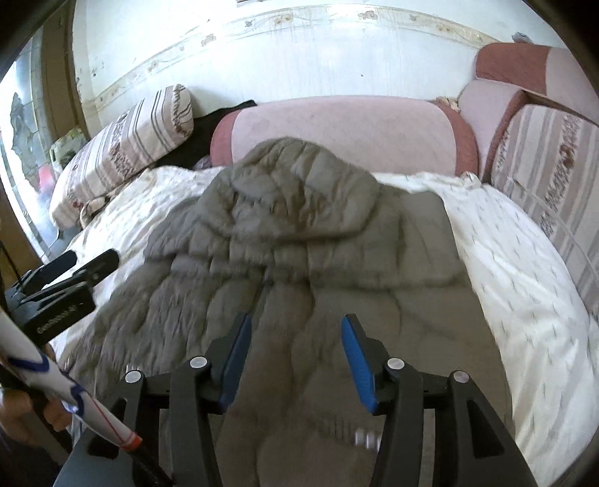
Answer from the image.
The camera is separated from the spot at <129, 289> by 0.280 metres.
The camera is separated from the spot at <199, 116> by 0.761 metres.
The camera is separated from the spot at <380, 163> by 0.526 metres.
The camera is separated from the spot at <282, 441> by 0.137 metres.
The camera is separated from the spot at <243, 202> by 0.320 metres.
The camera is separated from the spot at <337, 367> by 0.185 metres.
